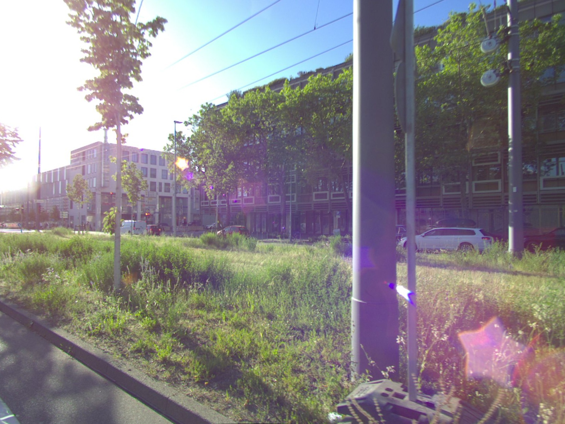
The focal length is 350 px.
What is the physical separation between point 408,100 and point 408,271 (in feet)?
23.4

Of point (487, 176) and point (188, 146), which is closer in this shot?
point (487, 176)

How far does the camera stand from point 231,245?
17192 mm

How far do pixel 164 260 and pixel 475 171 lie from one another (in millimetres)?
35341

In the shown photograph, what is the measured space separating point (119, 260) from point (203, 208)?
170 feet

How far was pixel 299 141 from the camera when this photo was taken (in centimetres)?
3323

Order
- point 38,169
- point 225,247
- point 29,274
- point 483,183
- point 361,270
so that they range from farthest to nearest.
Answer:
point 38,169
point 483,183
point 225,247
point 361,270
point 29,274

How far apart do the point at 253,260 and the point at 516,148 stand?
27315 mm

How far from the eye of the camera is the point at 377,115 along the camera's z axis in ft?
9.58

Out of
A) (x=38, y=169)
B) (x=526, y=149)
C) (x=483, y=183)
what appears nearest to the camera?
(x=526, y=149)

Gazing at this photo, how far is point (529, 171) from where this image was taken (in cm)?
3722

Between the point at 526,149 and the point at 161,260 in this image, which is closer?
the point at 161,260

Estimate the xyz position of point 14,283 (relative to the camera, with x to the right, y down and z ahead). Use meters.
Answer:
(-5.79, 1.50, 7.23)

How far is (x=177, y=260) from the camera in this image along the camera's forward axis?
23.2 feet

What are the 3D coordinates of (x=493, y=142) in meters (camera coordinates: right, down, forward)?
(16.73, -5.39, 29.32)

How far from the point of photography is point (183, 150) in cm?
4429

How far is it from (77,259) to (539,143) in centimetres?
3556

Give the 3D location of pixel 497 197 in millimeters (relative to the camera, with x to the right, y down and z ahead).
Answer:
(19445, -1299, 33565)

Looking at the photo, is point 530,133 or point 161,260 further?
point 530,133

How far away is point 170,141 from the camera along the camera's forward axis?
47102 mm

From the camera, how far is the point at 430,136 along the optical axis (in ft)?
93.3

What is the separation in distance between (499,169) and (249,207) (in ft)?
100

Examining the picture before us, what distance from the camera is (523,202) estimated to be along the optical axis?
32620 millimetres
